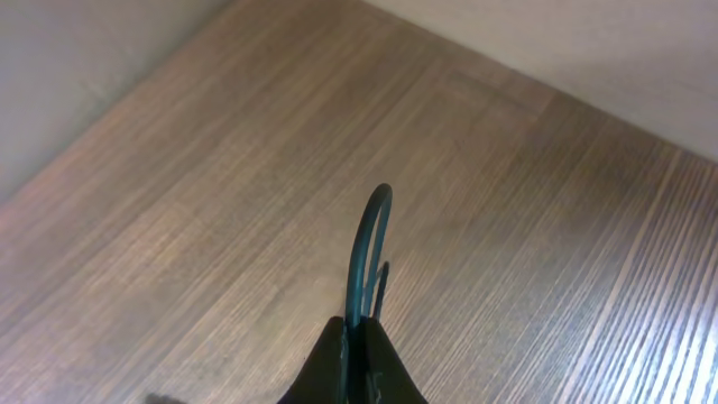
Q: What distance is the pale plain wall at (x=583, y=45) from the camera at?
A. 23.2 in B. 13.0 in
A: B
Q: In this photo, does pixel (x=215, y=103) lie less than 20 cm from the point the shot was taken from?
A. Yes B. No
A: B
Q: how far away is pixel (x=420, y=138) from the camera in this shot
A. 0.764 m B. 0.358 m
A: B
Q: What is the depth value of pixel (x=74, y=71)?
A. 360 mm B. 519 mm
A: A
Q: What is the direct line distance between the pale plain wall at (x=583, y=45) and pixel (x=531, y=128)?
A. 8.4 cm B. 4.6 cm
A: A
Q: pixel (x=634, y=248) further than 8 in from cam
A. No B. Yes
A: B
